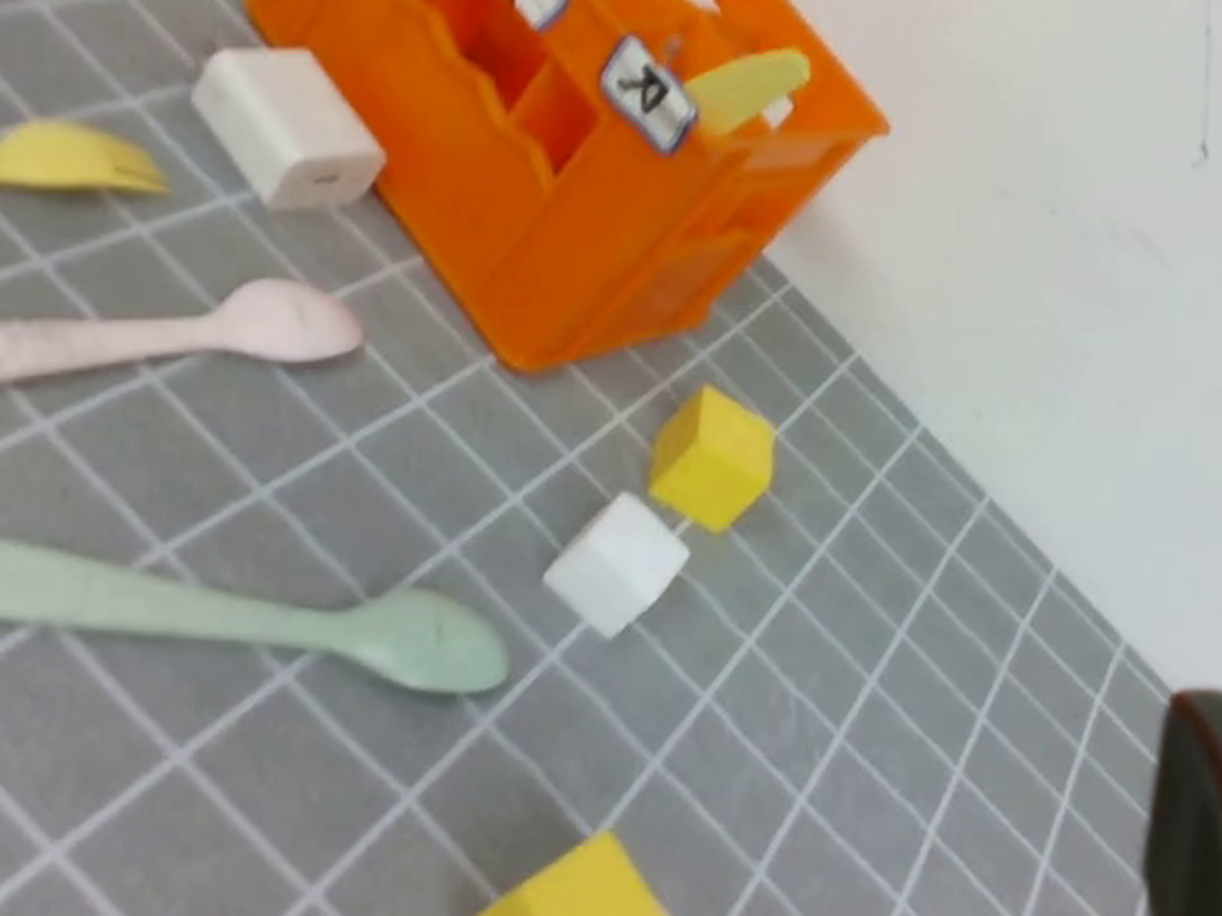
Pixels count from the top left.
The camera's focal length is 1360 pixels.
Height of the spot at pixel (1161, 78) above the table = 20 centimetres
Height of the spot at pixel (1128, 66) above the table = 19 centimetres
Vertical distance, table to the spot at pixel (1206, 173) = 18 centimetres
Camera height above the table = 32 centimetres
